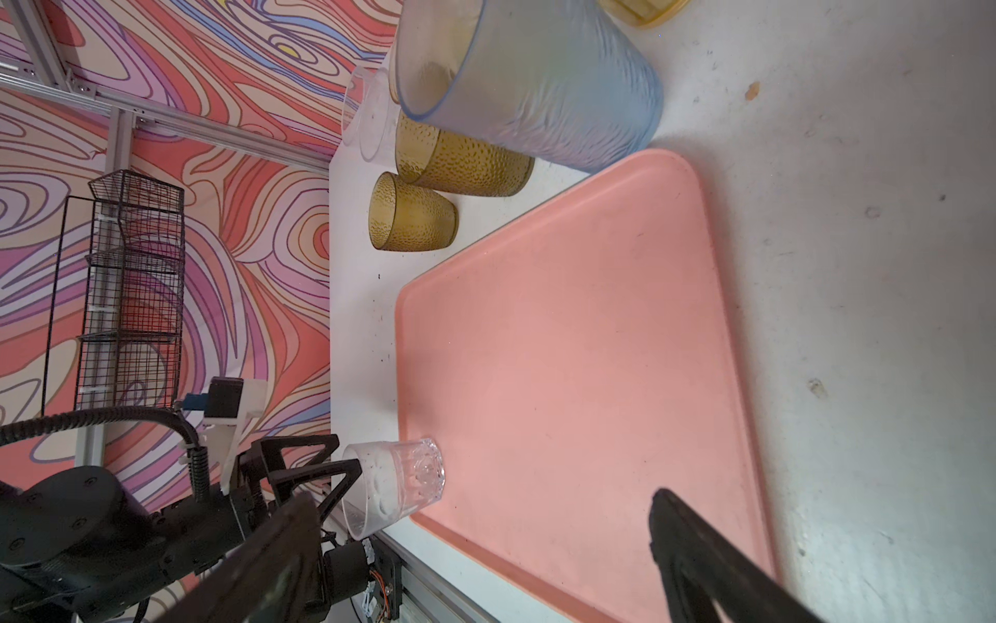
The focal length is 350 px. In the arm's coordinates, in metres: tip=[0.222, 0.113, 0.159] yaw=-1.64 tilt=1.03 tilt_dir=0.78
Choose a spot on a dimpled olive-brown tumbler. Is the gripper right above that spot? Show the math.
Dimpled olive-brown tumbler: at (413, 217)
Where the gripper would land: (701, 440)
Gap right in the image ~ -0.220 m
Gap up in the image ~ 0.171 m
Image right, in the arm's axes = (cos(yaw), sin(yaw)) = (cos(-1.64), sin(-1.64)) = (-0.069, -0.998)
Image up, in the arm's axes = (-sin(yaw), cos(yaw)) = (0.998, -0.069)
Move = gap right * image right + gap up * image up = -0.220 * (-0.069, -0.998) + 0.171 * (0.998, -0.069) = (0.186, 0.208) m
New position = tip + move = (0.222, 0.113) + (0.186, 0.208) = (0.408, 0.321) m
Distance to move = sqrt(0.186**2 + 0.208**2) = 0.279 m
Lined up (within 0.02 m)? 0.279 >= 0.02, so no
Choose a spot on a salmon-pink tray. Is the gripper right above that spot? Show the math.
Salmon-pink tray: at (568, 383)
Where the gripper would land: (701, 440)
Gap right in the image ~ -0.087 m
Gap up in the image ~ 0.024 m
Image right, in the arm's axes = (cos(yaw), sin(yaw)) = (cos(-1.64), sin(-1.64)) = (-0.069, -0.998)
Image up, in the arm's axes = (-sin(yaw), cos(yaw)) = (0.998, -0.069)
Move = gap right * image right + gap up * image up = -0.087 * (-0.069, -0.998) + 0.024 * (0.998, -0.069) = (0.030, 0.085) m
New position = tip + move = (0.222, 0.113) + (0.030, 0.085) = (0.252, 0.198) m
Distance to move = sqrt(0.030**2 + 0.085**2) = 0.090 m
Lined up (within 0.02 m)? 0.090 >= 0.02, so no
